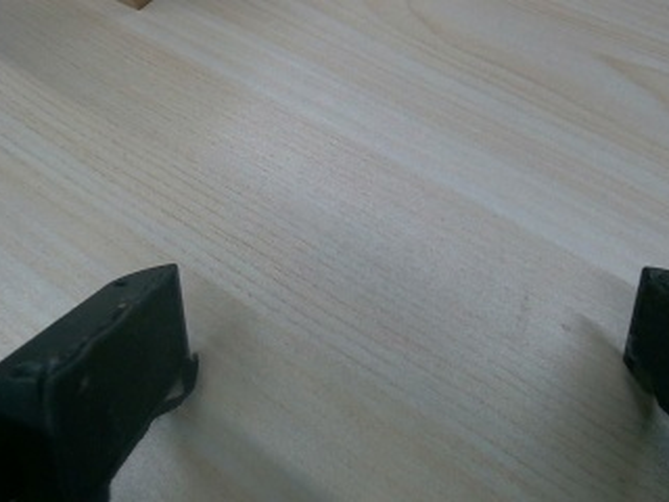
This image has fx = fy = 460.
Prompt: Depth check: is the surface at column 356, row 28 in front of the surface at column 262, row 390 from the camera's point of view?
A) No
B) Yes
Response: A)

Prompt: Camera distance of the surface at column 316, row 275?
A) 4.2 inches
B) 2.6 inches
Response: A)

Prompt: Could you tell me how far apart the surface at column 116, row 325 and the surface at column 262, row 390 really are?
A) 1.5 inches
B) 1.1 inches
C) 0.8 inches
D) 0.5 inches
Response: A)

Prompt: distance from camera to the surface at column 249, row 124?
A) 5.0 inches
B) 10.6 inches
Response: A)

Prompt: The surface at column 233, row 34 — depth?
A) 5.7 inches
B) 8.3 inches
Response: A)

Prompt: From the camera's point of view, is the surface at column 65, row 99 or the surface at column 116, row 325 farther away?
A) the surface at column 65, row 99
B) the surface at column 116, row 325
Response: A)

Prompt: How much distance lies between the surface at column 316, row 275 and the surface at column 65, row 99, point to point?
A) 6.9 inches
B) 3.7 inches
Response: B)

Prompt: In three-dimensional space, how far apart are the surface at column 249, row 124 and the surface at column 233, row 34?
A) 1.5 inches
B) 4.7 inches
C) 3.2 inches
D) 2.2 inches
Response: A)

